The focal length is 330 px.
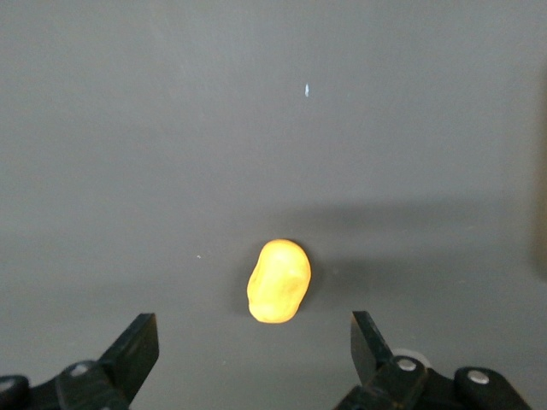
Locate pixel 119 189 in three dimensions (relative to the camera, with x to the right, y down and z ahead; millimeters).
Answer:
(-177, -22, 372)

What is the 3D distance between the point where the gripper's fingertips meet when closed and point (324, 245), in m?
0.23

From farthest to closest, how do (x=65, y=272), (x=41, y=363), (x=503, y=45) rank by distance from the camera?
(x=41, y=363) > (x=65, y=272) > (x=503, y=45)

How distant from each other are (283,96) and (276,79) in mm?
18

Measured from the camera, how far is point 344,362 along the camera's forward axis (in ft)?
1.35

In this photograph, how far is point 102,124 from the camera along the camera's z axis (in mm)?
358

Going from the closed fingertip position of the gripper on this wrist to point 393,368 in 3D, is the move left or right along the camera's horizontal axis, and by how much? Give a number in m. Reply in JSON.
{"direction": "right", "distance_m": 0.048}

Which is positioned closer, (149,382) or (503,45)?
(503,45)

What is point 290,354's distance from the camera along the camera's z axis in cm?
41.0

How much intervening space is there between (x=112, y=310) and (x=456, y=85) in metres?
0.47

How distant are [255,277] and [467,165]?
25.9cm

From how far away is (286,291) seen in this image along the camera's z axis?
1.113ft

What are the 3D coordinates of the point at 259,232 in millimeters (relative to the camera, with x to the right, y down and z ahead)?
(-19, 27, 379)

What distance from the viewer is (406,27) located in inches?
12.98

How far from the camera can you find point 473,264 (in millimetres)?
379

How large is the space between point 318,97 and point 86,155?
26.2 cm

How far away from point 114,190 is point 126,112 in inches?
3.45

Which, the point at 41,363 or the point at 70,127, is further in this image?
the point at 41,363

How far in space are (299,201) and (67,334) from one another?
0.34 m

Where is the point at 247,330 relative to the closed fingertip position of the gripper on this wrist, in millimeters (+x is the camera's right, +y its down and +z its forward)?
(-25, 87, 240)

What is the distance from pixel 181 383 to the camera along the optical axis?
423mm

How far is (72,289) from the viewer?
0.40 metres

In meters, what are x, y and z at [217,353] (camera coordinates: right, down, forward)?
(-0.073, 0.181, 0.413)

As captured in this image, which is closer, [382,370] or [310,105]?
[382,370]

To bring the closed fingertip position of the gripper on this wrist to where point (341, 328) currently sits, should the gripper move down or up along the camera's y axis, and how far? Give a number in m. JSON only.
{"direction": "down", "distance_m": 0.083}

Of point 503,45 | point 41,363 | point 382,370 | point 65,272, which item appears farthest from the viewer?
point 41,363

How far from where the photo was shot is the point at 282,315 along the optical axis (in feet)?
1.13
